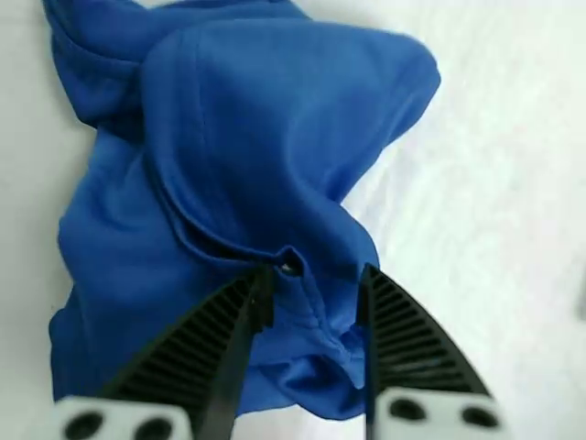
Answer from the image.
pixel (458, 411) vs pixel (72, 150) closest - Pixel (458, 411).
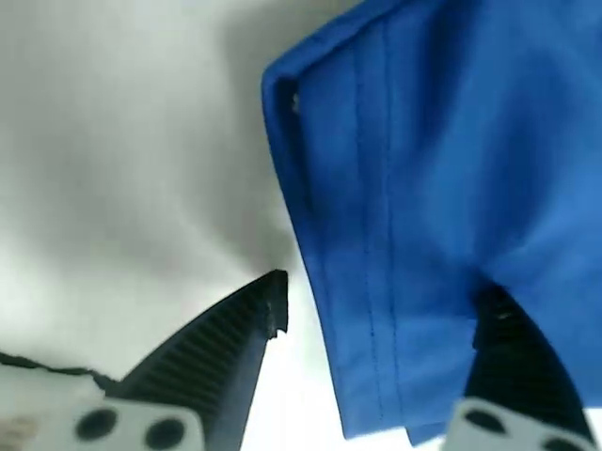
the blue shirt at pixel (442, 141) vs pixel (324, 433) closest - The blue shirt at pixel (442, 141).
